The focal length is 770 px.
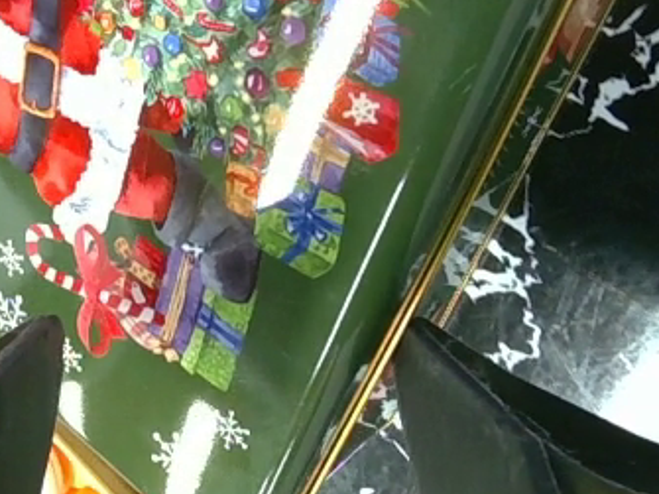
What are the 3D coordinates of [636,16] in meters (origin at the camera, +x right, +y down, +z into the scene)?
(0.057, -0.043, 0.151)

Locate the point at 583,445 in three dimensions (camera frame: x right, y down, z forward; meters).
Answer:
(0.027, 0.021, 0.088)

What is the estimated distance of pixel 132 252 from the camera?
14.8 cm

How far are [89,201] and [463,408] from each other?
8.4 centimetres

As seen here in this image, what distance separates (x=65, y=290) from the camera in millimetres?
162

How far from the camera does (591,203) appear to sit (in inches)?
6.55

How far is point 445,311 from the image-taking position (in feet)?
0.590

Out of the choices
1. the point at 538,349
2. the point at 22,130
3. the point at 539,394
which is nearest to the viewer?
the point at 539,394

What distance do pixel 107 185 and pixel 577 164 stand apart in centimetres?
9.6

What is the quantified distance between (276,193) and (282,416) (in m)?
0.042

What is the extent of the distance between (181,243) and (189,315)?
0.015m

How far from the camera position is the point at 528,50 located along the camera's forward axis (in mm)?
108

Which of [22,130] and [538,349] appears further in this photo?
[538,349]

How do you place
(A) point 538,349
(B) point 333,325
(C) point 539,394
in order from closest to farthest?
(C) point 539,394 → (B) point 333,325 → (A) point 538,349

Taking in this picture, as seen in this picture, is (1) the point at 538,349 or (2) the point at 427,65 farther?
(1) the point at 538,349

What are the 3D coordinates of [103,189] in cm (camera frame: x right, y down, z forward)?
(-4.5, -1.1, 14.7)

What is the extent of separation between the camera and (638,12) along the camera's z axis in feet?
0.494

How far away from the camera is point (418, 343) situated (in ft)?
0.436

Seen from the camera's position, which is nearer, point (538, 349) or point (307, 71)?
point (307, 71)

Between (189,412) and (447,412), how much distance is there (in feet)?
0.192

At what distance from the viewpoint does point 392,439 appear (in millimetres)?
215

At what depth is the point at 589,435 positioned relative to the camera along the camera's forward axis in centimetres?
9.2

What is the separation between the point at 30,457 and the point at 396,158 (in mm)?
76
